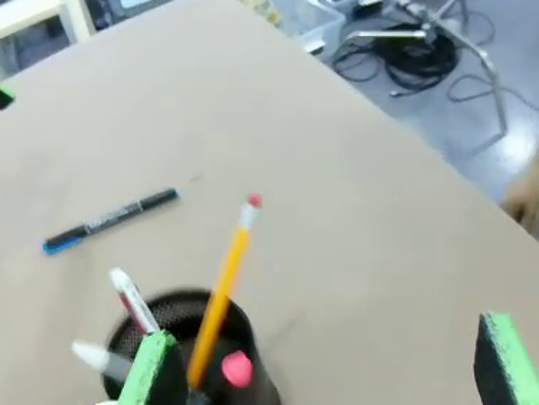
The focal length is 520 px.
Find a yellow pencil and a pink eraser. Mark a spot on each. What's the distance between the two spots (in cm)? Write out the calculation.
Yellow pencil: at (219, 303), depth ≈ 25.8 cm
Pink eraser: at (235, 368), depth ≈ 21.3 cm
Gap in the image plane ≈ 2.5 cm
Depth gap = 25.8 - 21.3 = 4.5 cm
Straight-line distance = √(gap in the image plane² + depth gap²) = √(2.5² + 4.5²) = 5.1 cm
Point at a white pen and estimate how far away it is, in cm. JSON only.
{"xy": [139, 312], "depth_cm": 24.6}
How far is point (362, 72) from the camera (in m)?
1.971
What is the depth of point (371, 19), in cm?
212.7
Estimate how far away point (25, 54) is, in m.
2.259
